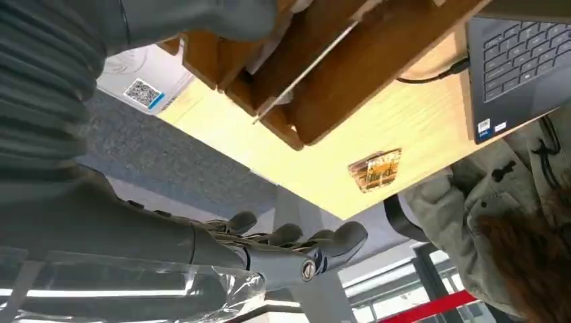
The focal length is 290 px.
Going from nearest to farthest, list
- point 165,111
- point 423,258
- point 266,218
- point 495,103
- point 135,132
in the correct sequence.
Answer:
1. point 165,111
2. point 495,103
3. point 135,132
4. point 266,218
5. point 423,258

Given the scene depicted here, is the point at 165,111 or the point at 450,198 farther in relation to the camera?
the point at 450,198

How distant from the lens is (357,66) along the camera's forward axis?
0.521ft

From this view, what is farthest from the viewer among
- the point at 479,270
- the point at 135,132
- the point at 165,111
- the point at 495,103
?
the point at 135,132

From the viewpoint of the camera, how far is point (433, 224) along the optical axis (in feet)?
2.502

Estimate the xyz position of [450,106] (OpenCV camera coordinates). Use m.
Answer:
(0.219, -0.076, 0.387)

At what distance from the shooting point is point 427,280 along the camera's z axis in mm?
3295

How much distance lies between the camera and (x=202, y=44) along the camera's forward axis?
16.9 cm

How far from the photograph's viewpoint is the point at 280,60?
163 mm

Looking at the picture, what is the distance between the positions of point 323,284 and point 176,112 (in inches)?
42.02

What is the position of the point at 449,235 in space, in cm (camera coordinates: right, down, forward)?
(41.3, 18.2, 73.2)

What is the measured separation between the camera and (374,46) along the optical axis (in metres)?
0.154

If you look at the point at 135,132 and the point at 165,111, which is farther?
the point at 135,132

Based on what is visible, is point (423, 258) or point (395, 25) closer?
point (395, 25)

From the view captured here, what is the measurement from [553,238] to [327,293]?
76.5 cm

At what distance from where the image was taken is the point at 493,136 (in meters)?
0.446

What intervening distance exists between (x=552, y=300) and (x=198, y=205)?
5.470ft

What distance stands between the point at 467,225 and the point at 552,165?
0.220 metres

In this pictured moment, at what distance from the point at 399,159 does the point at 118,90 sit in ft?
1.278

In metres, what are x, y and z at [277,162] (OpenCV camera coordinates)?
(-0.012, -0.001, 0.398)

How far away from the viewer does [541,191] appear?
2.112 ft

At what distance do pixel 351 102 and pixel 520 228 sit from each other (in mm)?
710

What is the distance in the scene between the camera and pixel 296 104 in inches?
7.30
